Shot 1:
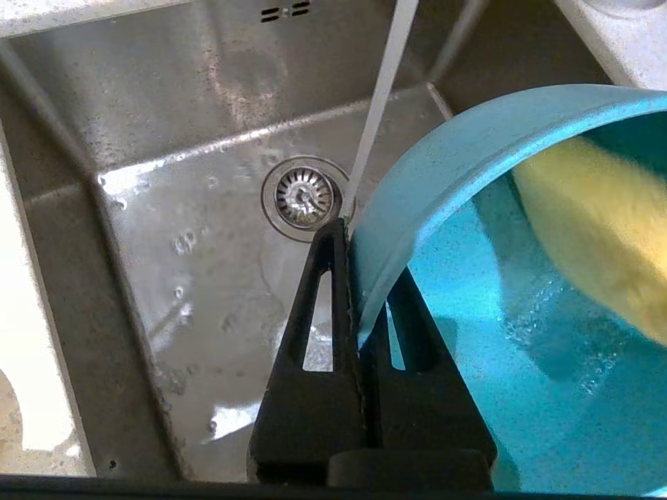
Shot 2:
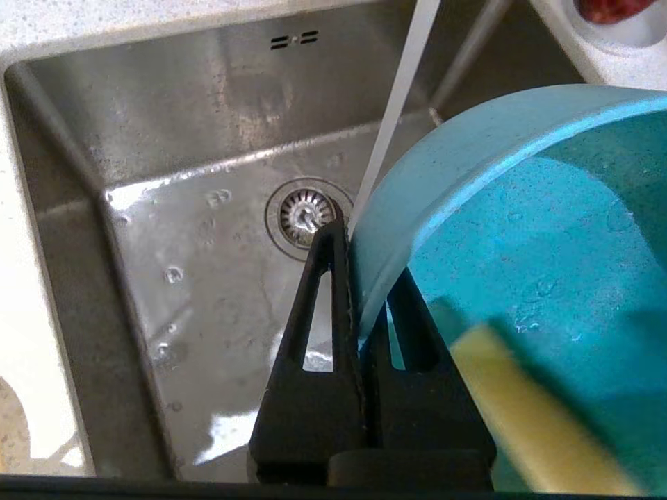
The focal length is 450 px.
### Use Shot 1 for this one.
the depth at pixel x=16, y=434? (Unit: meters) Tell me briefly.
Roughly 0.236 meters from the viewpoint.

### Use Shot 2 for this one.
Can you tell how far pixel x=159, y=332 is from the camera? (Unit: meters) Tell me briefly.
Somewhere near 0.489 meters.

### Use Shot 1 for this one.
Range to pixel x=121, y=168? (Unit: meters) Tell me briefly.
Somewhere near 0.519 meters.

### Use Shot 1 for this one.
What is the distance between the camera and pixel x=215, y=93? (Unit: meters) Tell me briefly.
Somewhere near 0.473 meters.

